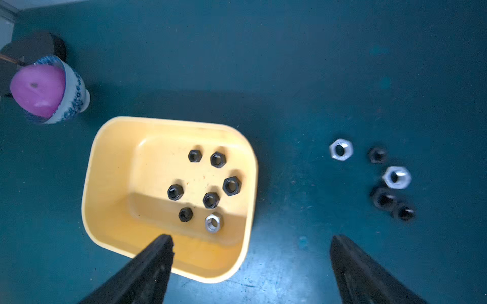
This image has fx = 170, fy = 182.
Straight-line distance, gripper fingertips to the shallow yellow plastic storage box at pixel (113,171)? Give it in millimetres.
272 mm
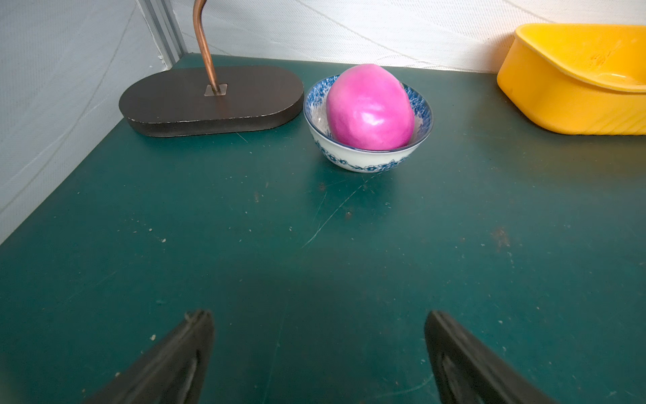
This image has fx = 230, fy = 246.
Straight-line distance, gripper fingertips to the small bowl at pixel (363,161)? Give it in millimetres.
121 mm
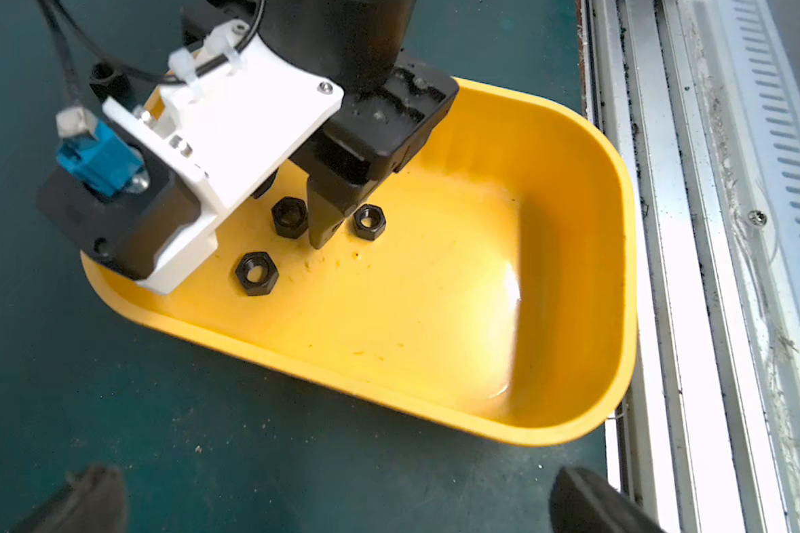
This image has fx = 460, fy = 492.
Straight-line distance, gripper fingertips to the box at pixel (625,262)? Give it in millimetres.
162 mm
